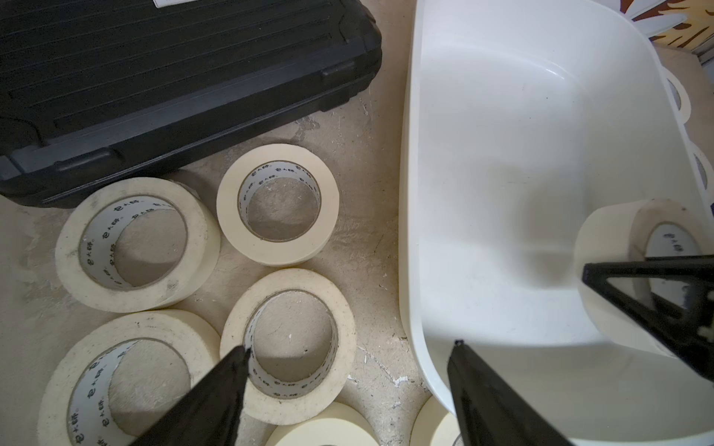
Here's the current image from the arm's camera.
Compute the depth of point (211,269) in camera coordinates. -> 0.246m
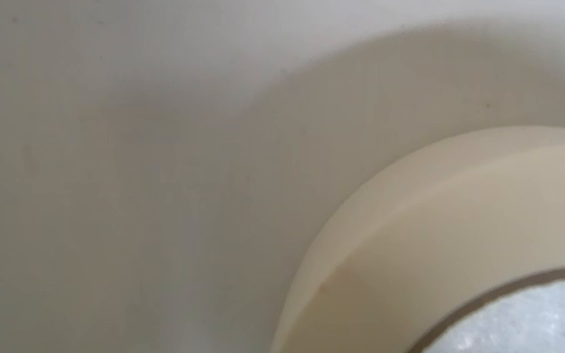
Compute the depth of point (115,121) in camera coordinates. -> 0.105m
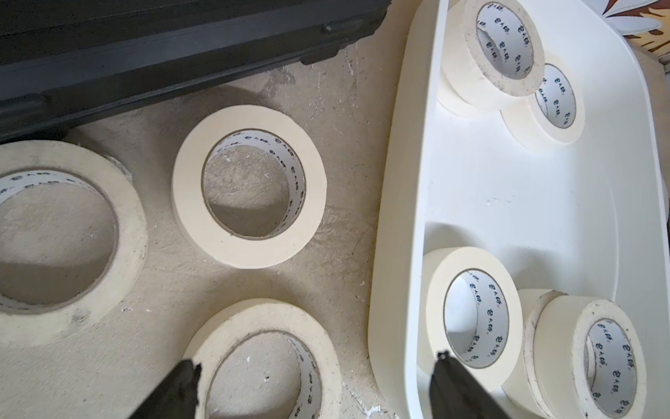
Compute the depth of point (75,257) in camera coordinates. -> 0.240m
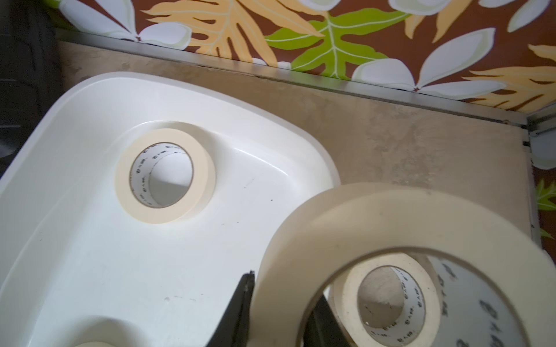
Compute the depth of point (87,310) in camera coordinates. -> 0.244m
